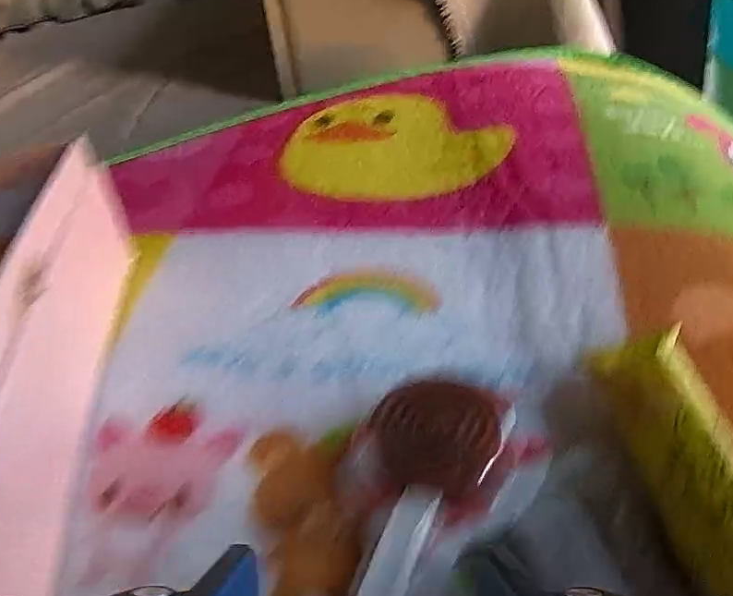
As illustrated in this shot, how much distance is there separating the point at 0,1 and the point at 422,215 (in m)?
1.230

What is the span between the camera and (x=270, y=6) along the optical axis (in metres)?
0.581

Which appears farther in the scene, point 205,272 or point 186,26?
point 186,26

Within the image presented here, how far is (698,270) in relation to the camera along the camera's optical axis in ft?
0.814

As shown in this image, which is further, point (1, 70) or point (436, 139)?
point (1, 70)

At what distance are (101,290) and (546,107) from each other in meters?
0.255

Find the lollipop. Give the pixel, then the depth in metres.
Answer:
(434,435), 0.189 metres

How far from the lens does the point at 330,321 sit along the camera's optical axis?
253mm

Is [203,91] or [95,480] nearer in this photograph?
[95,480]

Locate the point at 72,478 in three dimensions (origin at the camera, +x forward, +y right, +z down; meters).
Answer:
(0.209, -0.098, 0.058)

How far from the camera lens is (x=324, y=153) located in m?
0.360

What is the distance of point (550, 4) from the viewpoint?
523mm

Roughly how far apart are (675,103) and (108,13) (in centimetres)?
94.9

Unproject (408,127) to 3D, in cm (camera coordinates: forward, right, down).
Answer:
(37.2, 2.3, -9.4)

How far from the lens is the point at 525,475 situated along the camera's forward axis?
0.186 meters

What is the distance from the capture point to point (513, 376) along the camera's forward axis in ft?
0.723

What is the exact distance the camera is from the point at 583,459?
7.35 inches

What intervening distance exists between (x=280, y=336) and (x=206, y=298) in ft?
0.143
